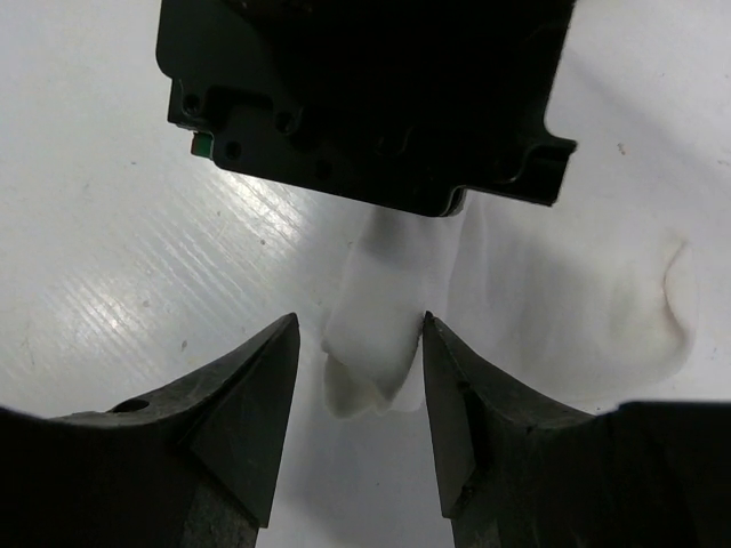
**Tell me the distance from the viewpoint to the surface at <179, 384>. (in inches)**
around 3.5 inches

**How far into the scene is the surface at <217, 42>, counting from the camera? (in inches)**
around 3.3 inches

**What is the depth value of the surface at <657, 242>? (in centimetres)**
around 19.5 centimetres

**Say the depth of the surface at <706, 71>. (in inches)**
around 8.4 inches

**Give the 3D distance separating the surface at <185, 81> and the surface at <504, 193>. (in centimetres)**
around 6.5 centimetres

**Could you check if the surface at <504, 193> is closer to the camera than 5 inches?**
yes

